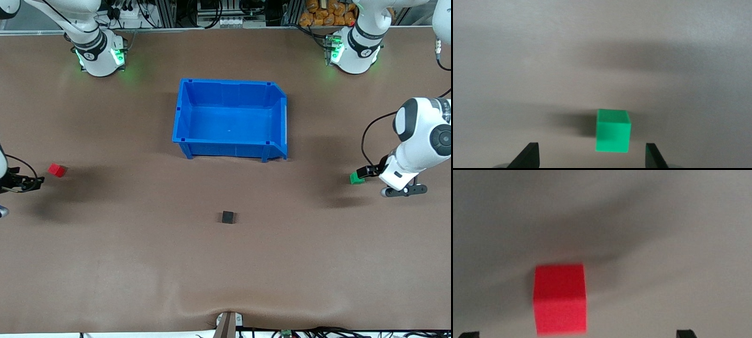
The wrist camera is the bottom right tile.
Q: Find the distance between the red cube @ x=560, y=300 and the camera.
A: Estimated at 22 cm.
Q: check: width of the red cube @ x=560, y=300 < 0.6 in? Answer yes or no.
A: no
